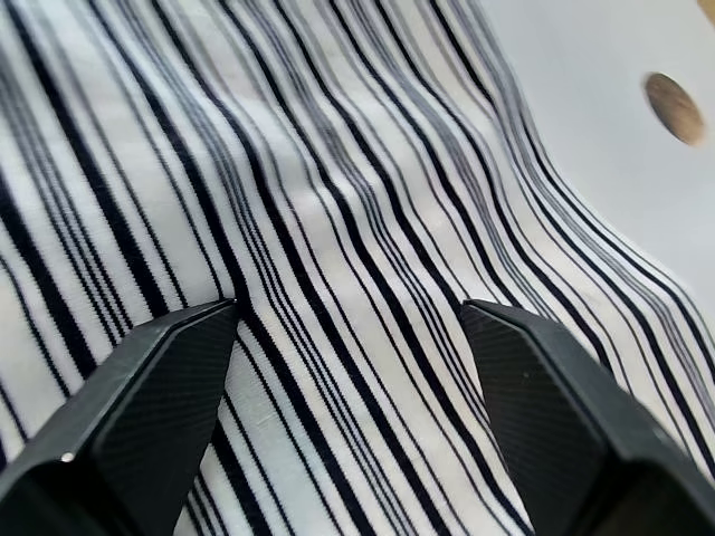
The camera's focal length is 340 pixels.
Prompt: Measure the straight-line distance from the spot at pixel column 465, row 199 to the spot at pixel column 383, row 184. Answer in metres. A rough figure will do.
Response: 0.03 metres.

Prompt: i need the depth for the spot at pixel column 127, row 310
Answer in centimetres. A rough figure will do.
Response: 9 centimetres.

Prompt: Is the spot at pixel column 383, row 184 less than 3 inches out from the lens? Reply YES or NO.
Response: NO.

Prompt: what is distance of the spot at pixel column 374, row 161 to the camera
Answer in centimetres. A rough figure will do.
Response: 12 centimetres.

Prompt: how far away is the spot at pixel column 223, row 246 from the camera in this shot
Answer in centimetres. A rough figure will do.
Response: 10 centimetres.

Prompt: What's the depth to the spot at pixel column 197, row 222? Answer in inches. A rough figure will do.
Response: 4 inches.

